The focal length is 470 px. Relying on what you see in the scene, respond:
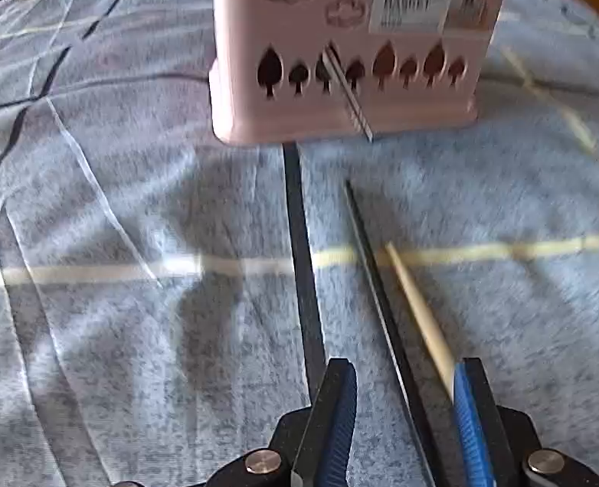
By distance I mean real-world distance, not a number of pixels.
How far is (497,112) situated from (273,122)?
0.129 m

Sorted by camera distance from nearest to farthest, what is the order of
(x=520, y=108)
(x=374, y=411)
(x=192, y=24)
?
(x=374, y=411), (x=520, y=108), (x=192, y=24)

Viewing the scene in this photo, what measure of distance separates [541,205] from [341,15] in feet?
0.413

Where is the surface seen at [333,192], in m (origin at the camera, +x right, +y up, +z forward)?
(0.014, 0.021, 0.197)

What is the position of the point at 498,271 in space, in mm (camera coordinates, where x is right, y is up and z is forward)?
(75, -11, 168)

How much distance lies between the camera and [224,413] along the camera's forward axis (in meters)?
0.132

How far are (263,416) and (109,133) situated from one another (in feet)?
0.558

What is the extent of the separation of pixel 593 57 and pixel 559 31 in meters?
0.059

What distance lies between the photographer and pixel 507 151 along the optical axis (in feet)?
0.727

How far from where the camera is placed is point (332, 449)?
0.295 feet

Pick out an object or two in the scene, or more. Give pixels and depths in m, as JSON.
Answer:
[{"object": "pale wooden chopstick", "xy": [418, 300], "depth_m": 0.158}, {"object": "pink basket", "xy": [354, 20], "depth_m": 0.195}, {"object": "blue checked cloth", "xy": [31, 190], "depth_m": 0.201}]

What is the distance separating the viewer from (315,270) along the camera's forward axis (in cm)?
16.9

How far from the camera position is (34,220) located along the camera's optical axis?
0.613 ft

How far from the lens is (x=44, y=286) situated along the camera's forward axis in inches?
6.39

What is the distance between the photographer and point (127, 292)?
0.528 ft

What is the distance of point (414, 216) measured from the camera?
18.9 centimetres

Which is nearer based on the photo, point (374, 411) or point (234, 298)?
point (374, 411)

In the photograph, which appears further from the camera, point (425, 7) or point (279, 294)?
point (425, 7)
